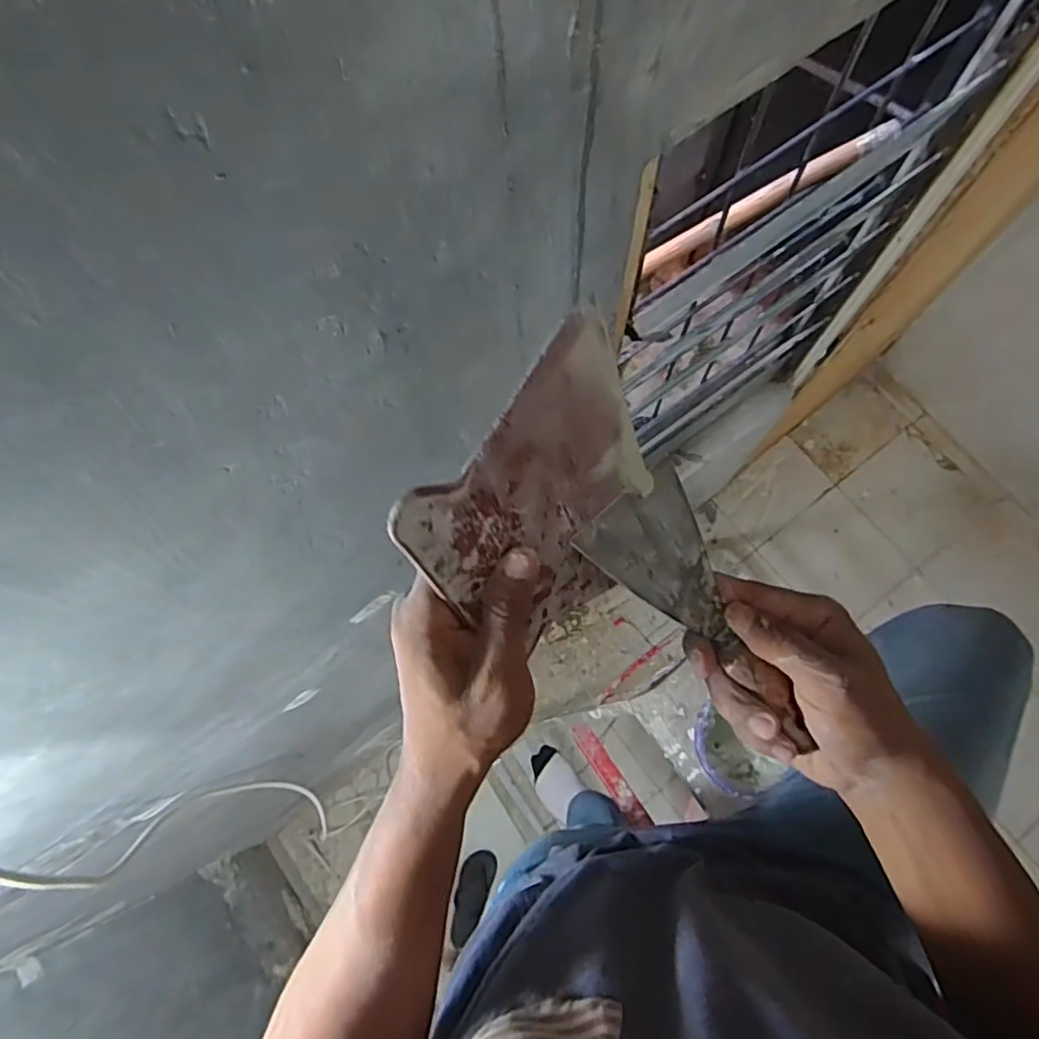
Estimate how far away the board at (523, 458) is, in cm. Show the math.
Edge pixels: (610, 337), (407, 558)
True size ≈ 14.1 cm
Size in the image = √((610 - 407)² + (558 - 337)²) = 300 px
Focal length ≈ 630 px
Distance = focal length × true size / size in the image = 630 × 14.1 / 300 = 29.6 cm
